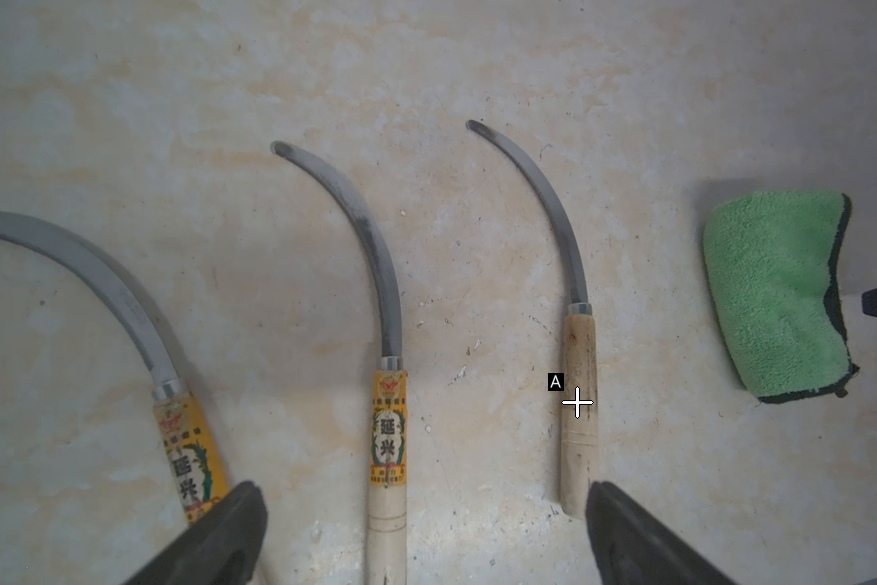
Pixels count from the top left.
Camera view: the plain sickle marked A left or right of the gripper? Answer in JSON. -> {"value": "right"}
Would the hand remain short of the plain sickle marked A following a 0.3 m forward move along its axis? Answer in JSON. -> {"value": false}
